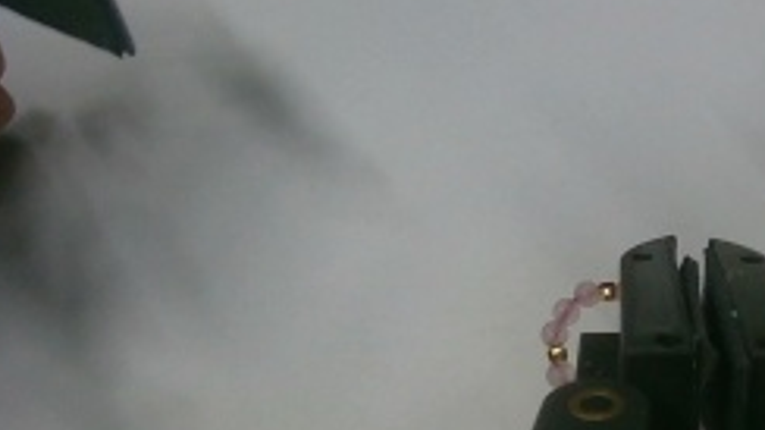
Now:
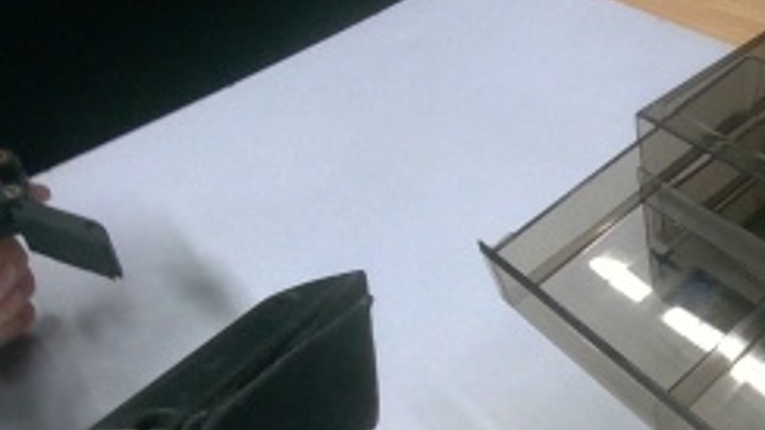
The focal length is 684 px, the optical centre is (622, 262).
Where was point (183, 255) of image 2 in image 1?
[223, 41]
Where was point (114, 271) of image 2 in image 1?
[121, 44]
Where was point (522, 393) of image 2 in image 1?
hidden
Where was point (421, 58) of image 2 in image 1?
out of view
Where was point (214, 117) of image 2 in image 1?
out of view
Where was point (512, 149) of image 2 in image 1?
out of view
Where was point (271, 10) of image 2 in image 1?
out of view
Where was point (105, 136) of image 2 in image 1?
out of view
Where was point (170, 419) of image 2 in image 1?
on the gripper
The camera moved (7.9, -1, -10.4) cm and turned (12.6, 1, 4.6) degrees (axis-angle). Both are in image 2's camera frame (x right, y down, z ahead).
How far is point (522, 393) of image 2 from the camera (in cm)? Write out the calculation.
Same point in image 1: hidden, so can't triangulate
Depth by eye ~ 29.3 cm
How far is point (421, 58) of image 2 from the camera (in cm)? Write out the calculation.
Same point in image 1: out of view, so can't triangulate
Depth by eye ~ 48.9 cm
